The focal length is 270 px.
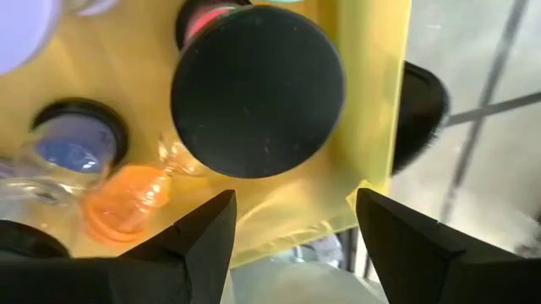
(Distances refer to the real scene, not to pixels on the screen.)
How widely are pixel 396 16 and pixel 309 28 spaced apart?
7.1 centimetres

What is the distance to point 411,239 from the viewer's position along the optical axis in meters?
0.071

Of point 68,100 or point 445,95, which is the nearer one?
point 68,100

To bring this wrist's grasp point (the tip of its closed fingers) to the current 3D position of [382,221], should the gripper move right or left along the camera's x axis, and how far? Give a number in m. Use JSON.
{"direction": "right", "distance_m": 0.023}

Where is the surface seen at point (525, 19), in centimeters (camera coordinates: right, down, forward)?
(117.0, -62.0, 126.6)

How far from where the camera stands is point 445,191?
74.10 inches

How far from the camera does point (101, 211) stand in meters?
0.171

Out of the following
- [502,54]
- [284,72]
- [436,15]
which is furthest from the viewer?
[502,54]

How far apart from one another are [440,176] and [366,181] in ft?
6.244

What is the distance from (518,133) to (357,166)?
7.254 ft

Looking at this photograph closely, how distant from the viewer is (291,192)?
0.194 meters

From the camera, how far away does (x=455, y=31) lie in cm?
119.0

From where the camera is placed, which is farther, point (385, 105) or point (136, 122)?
point (136, 122)

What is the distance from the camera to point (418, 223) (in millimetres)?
74

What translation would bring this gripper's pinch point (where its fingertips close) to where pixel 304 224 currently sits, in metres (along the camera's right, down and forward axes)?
(0.008, 0.027, 0.063)

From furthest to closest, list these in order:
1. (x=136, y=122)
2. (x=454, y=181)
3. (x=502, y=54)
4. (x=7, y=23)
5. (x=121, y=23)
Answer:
1. (x=454, y=181)
2. (x=502, y=54)
3. (x=136, y=122)
4. (x=121, y=23)
5. (x=7, y=23)

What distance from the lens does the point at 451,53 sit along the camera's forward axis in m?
1.249

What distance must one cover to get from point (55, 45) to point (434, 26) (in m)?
1.369

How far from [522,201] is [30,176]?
10.344ft

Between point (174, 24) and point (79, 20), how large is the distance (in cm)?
4.3

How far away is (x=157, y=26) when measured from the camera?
13.9 centimetres

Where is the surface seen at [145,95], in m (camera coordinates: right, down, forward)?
(-0.074, -0.032, 0.155)

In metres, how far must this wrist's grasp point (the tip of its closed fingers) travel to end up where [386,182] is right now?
0.076

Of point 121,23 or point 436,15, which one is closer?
point 121,23

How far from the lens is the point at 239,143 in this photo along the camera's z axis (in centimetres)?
7.2

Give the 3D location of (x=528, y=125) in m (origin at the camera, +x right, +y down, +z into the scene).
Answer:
(1.637, -0.172, 1.743)

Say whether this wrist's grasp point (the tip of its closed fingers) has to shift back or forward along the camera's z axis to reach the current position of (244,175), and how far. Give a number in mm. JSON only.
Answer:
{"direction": "back", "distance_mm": 31}
